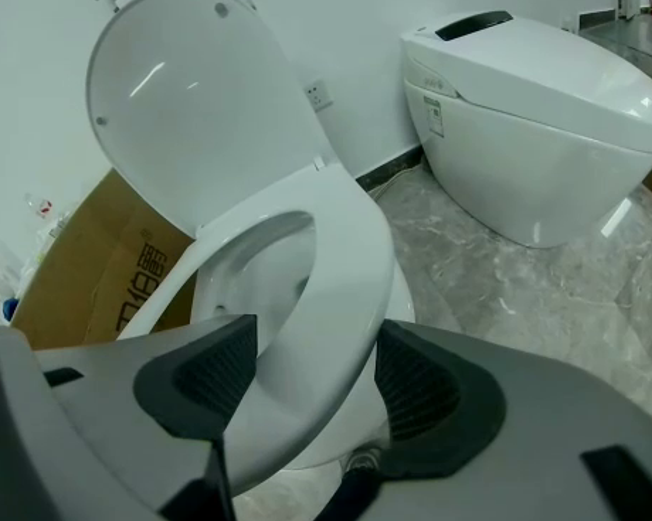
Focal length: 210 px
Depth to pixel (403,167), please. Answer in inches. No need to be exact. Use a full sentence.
Pixel (403,167) sits 32 inches from the camera.
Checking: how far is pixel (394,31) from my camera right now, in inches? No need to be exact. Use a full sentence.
From where the picture was taken, pixel (394,31) is about 15 inches away.
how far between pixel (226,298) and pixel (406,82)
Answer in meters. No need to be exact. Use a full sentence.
distance from pixel (226,298) to pixel (406,82) is roughly 0.71 meters
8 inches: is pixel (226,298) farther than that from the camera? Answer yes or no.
yes
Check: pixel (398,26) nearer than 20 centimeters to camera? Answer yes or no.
no
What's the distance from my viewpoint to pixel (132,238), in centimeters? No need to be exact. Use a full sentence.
Measured from the camera, pixel (132,238) is 43 centimeters away.
